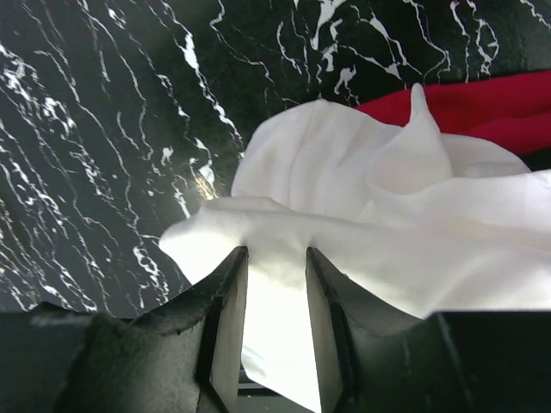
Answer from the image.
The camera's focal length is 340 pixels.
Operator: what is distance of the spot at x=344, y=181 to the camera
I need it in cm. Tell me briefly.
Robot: Somewhere near 18.2cm.
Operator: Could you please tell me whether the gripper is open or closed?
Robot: The gripper is open, with a gap between its two fingers.
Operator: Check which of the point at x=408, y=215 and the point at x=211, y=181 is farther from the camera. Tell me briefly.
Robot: The point at x=211, y=181 is the farther one.
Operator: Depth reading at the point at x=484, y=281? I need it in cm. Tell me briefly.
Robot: That's 14.4cm.
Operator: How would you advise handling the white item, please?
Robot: Pinch a raised fold of the soft fabric and lift it gently so that it doesn't snag or drag.
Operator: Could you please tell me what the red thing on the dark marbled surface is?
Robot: It is a piece of red fabric, partly covered by other cloth.
